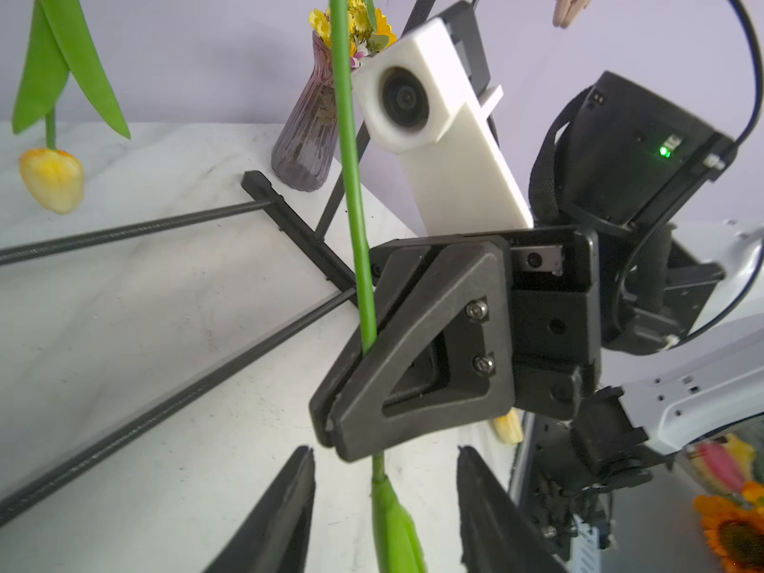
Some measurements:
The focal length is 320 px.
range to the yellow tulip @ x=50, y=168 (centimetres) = 28
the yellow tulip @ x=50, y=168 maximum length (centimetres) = 6
